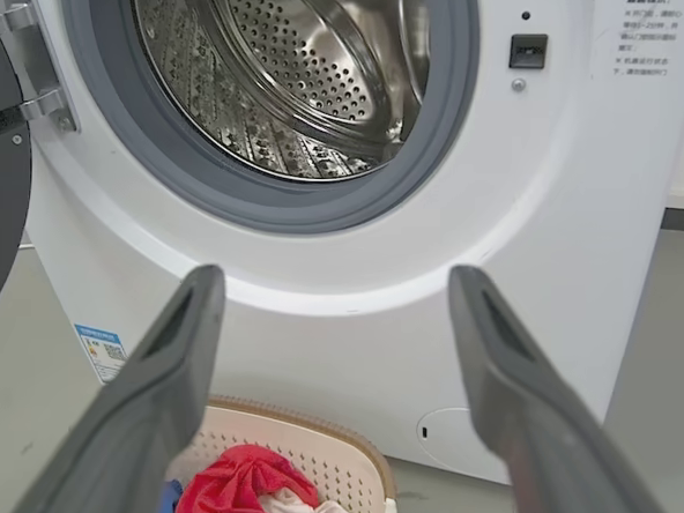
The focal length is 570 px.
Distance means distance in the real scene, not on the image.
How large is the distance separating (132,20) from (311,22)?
0.318m

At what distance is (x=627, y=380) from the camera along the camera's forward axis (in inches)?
29.51

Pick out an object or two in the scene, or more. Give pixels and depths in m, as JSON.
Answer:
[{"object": "steel drum", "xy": [294, 35], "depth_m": 0.793}]

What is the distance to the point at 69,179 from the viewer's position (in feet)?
1.826

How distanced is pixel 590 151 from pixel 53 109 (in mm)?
452

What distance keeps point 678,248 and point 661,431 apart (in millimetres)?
403

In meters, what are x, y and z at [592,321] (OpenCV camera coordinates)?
(0.195, 0.051, 0.453)

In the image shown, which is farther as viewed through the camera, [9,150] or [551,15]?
[9,150]

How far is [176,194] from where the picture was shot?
0.542 metres

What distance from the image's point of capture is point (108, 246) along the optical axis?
0.586m

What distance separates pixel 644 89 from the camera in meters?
0.341

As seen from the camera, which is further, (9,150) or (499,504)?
(499,504)

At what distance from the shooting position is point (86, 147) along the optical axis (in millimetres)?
541

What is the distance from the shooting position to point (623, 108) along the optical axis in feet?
1.151

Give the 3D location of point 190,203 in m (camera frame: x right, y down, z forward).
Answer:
(-0.148, -0.051, 0.543)

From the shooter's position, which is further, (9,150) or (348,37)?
(348,37)

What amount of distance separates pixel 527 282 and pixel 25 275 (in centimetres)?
97.2

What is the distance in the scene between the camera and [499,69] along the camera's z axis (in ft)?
1.247
